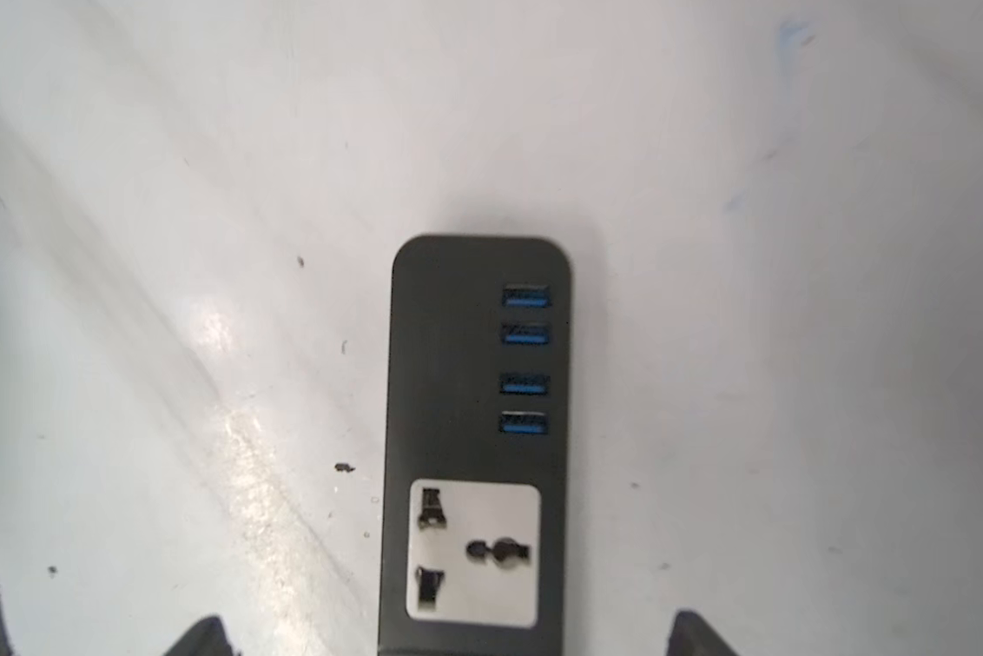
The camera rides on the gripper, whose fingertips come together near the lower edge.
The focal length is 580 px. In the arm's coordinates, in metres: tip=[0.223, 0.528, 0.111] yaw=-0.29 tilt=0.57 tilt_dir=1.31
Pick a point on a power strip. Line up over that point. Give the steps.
Power strip: at (472, 357)
Going straight down, the gripper lands at: (453, 559)
Gap right in the picture ≈ 0.005 m
Gap up in the picture ≈ 0.047 m
Picture right, in the arm's axes = (cos(yaw), sin(yaw)) = (cos(-0.29), sin(-0.29)) = (0.958, -0.286)
Picture up, in the arm's axes = (-sin(yaw), cos(yaw)) = (0.286, 0.958)
Move = gap right × picture right + gap up × picture up = 0.005 × (0.958, -0.286) + 0.047 × (0.286, 0.958) = (0.018, 0.044) m
Target = tip + move = (0.223, 0.528) + (0.018, 0.044) = (0.241, 0.572) m
Distance to move = √(0.018² + 0.044²) = 0.048 m
Already lined up (within 0.02 m)? 0.048 ≥ 0.02, so no
